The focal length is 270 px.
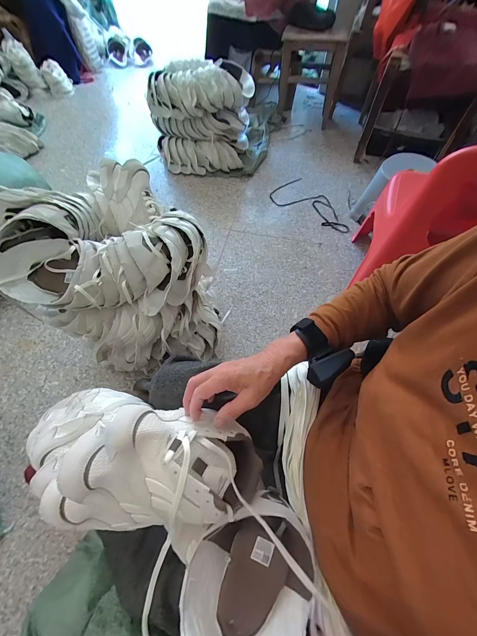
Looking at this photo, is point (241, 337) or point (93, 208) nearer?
point (93, 208)

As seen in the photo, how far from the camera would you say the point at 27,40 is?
1779 mm

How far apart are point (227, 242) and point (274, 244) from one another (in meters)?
0.208

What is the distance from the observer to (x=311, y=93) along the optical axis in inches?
69.37

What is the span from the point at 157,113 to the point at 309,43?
35.71 inches

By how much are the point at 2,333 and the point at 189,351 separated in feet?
2.388

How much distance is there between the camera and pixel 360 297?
0.381 m

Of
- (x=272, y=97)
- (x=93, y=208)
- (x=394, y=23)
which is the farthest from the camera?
(x=272, y=97)

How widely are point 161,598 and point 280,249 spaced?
3.582ft

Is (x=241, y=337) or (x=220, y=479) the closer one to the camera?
(x=220, y=479)

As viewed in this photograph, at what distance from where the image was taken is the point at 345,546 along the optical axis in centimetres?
31.2

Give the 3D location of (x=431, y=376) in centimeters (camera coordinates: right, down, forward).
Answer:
(18.4, 5.6, 25.5)

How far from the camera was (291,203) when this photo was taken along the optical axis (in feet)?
4.284

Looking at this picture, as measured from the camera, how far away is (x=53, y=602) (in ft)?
1.619

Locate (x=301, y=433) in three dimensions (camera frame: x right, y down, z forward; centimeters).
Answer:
(9.8, 18.0, 41.6)

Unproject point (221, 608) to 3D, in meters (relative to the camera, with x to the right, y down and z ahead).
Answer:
(-0.021, 0.352, 0.324)

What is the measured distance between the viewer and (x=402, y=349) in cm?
30.1

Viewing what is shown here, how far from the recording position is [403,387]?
28.0 centimetres

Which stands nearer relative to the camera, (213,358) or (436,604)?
(436,604)

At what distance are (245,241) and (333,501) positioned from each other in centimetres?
102.9

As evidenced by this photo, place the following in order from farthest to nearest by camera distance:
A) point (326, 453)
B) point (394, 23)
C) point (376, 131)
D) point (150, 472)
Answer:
point (376, 131) > point (394, 23) > point (326, 453) > point (150, 472)

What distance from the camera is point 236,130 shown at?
136.2 centimetres

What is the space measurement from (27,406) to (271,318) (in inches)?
33.75
